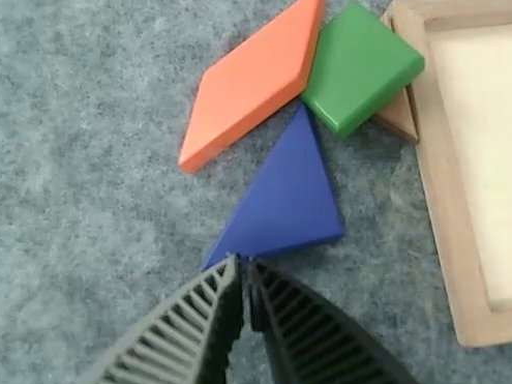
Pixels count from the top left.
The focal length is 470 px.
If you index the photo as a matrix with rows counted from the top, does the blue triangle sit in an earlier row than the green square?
no
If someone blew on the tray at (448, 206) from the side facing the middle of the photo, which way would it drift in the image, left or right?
right
